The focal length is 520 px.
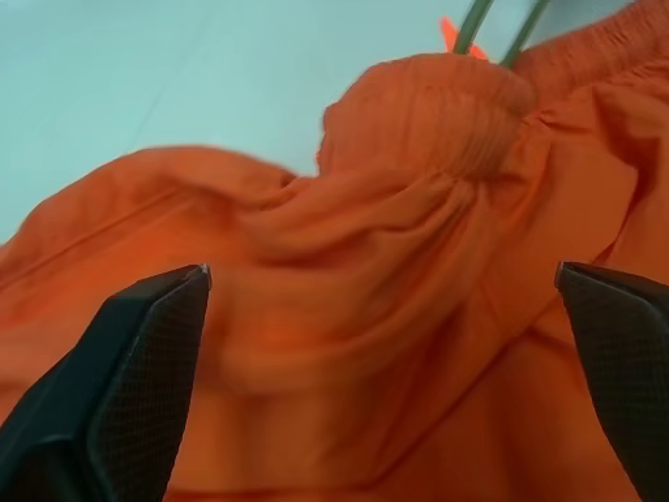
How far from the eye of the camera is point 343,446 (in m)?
0.140

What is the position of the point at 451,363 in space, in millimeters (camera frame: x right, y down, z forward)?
(33, 32, 145)

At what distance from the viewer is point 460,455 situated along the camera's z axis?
14.7cm

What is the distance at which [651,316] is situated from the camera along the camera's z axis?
0.073 meters

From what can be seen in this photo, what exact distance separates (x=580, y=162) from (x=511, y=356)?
0.083 meters

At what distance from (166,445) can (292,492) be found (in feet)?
0.241

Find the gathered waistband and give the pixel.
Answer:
(427, 134)

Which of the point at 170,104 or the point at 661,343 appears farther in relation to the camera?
the point at 170,104

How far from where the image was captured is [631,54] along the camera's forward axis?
0.217 m

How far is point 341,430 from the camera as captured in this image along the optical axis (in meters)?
0.138

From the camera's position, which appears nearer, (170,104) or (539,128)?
(539,128)

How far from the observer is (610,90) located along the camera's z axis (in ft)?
0.669

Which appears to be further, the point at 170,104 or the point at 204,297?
the point at 170,104

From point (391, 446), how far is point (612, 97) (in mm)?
161

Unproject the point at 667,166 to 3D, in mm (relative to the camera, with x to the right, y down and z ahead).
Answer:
(116, -30, 175)

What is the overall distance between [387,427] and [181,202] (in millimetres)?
99

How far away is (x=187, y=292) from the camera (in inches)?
3.59

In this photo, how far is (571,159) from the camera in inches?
7.34
